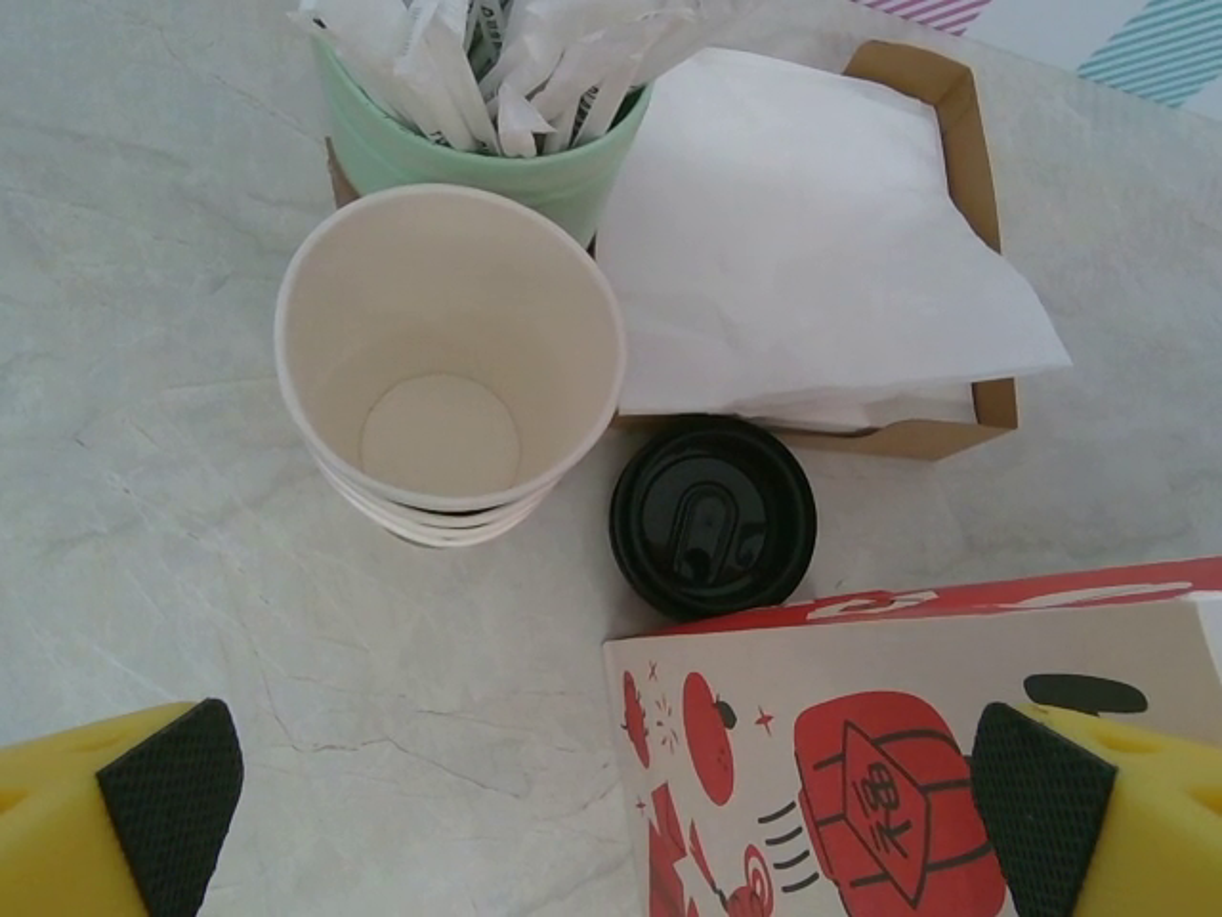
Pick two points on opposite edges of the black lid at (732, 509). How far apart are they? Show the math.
Real size ~ 9.2 cm
Opposite edges: (612, 533), (812, 494)
Size in pixels = sqrt((812 - 612)**2 + (533 - 494)**2) = 204 px
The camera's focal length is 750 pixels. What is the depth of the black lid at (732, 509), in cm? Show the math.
Depth = focal length * real size / size in pixels = 750 * 9.2 / 204 = 33.8 cm
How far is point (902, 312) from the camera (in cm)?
33.6
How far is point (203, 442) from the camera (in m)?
0.317
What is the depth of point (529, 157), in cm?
20.8
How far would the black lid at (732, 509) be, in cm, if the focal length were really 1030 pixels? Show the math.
Depth = focal length * real size / size in pixels = 1030 * 9.2 / 204 = 46.5 cm
